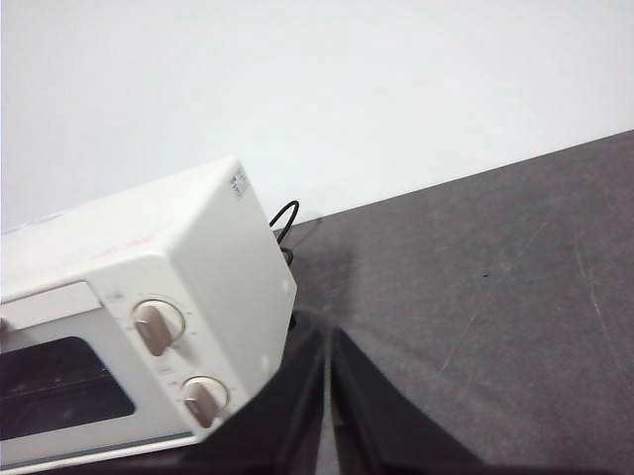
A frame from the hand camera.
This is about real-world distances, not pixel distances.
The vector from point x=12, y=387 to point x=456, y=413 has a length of 19.6 inches.
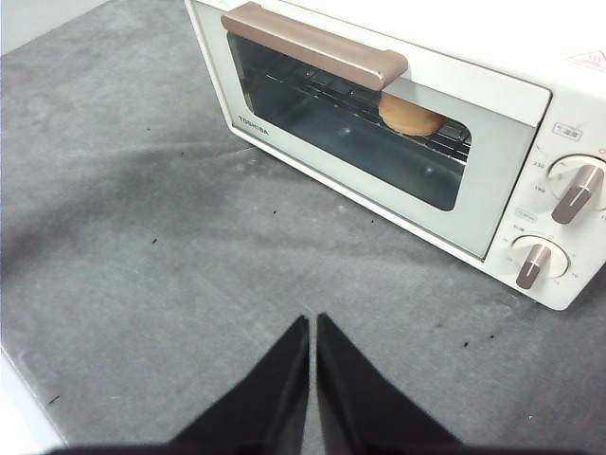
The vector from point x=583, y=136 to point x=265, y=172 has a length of 12.6 inches.
